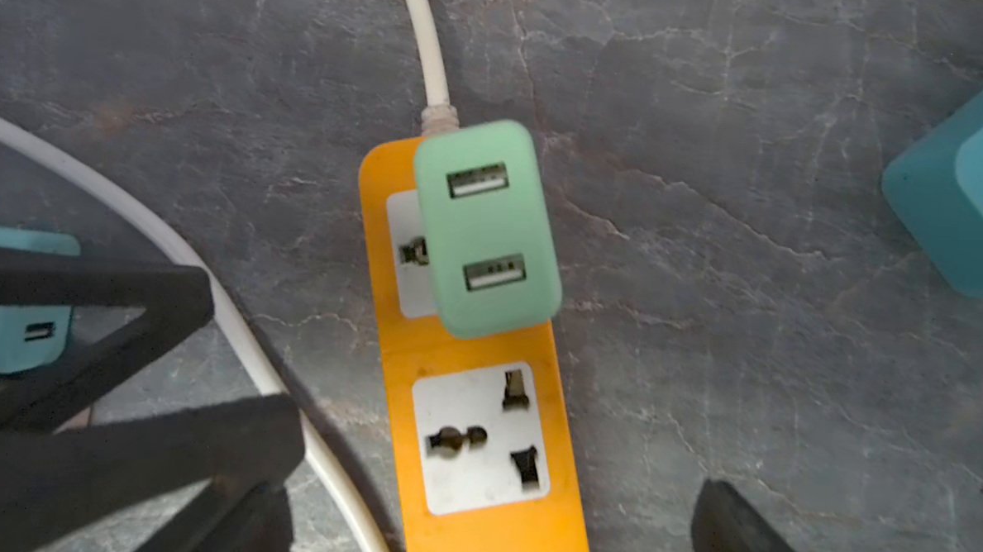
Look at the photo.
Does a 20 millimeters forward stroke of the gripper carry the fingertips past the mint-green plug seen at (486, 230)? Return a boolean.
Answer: False
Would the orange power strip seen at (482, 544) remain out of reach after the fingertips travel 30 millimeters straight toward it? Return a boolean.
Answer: True
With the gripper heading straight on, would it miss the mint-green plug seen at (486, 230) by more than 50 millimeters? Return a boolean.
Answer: False
